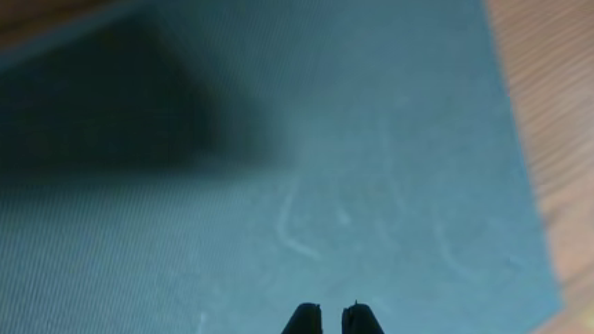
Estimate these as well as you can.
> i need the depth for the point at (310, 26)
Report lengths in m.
0.213m
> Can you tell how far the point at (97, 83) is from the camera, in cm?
18.9cm
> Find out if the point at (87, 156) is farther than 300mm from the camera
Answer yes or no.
No
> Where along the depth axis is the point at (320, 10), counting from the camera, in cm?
21.4cm
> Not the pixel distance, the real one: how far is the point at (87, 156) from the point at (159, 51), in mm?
53mm
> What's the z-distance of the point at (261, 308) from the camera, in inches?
9.3in
